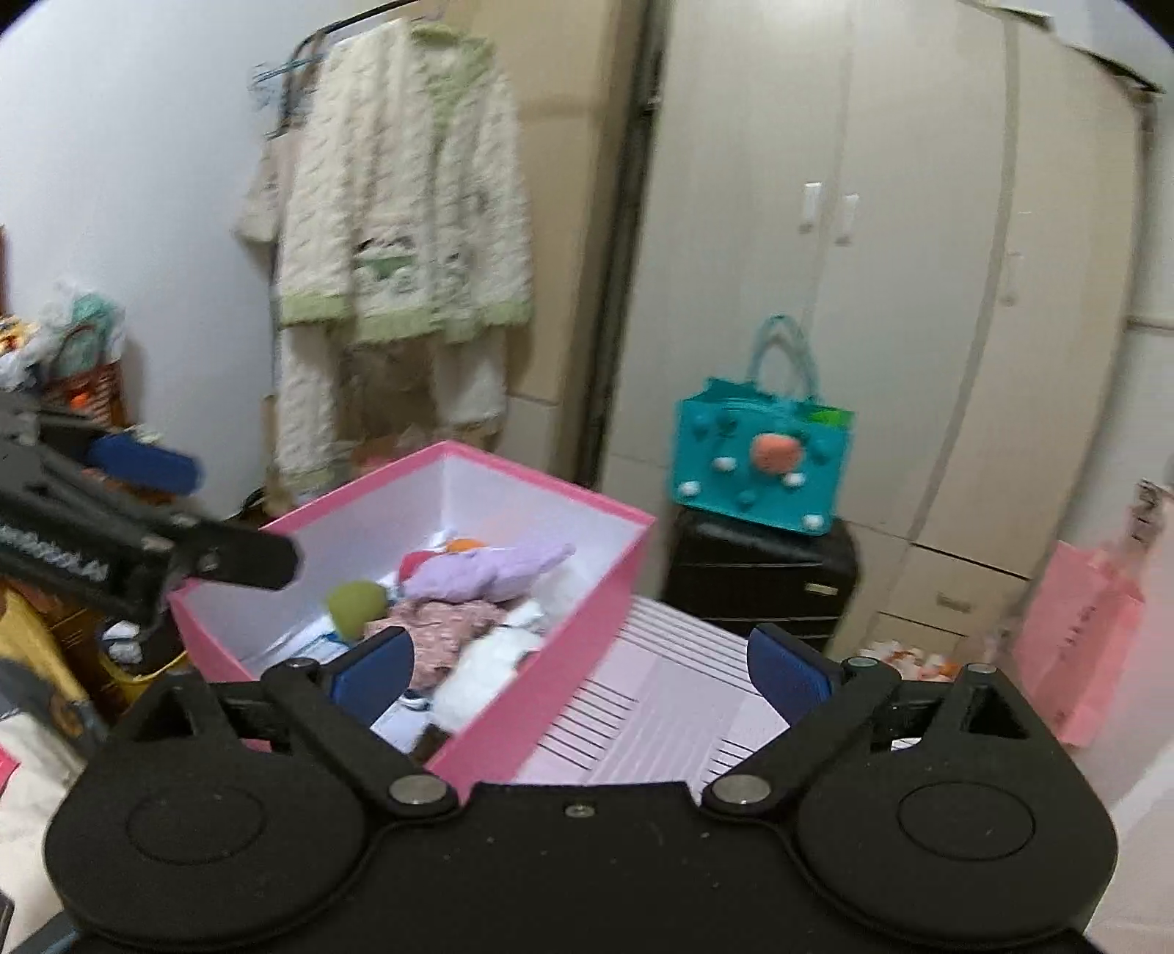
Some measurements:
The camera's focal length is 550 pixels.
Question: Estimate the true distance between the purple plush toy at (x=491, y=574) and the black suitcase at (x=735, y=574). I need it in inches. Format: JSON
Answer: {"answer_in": 25.5}

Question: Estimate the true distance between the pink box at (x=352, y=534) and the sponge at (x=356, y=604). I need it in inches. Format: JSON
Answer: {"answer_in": 2.6}

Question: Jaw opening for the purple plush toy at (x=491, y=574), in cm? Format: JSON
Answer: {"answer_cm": 3.6}

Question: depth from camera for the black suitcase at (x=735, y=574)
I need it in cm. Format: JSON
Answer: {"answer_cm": 90.7}

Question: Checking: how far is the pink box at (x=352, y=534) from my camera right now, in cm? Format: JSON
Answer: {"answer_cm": 39.4}

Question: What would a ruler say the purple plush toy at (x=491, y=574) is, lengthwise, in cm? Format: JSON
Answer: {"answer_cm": 10.6}

